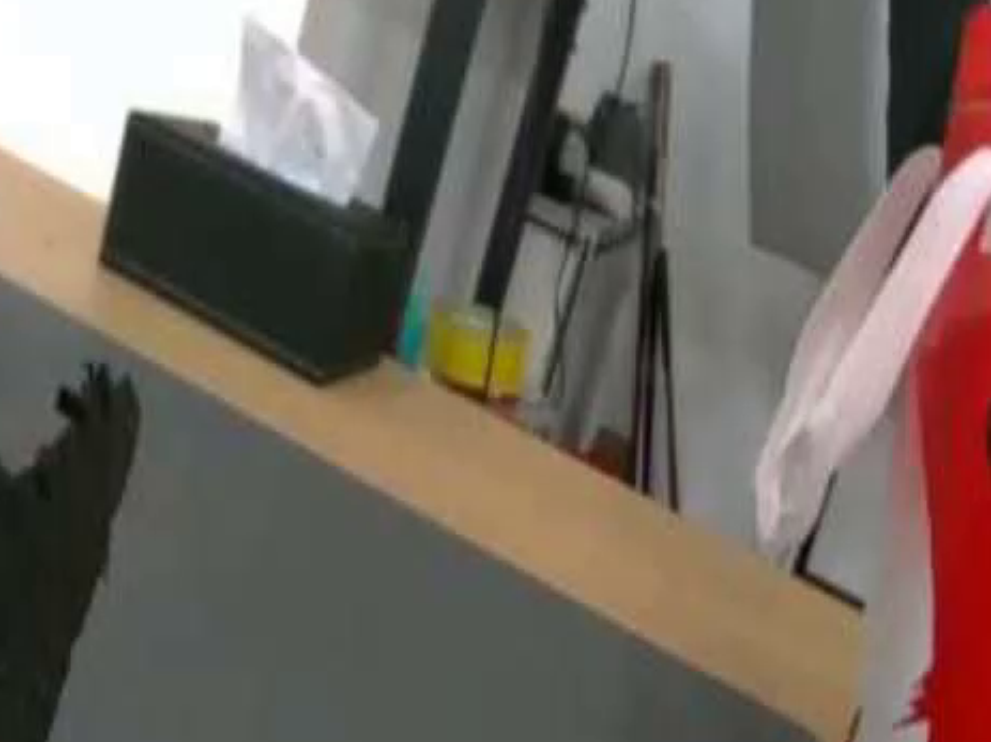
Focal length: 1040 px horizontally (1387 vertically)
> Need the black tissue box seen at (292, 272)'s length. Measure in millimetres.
236 mm
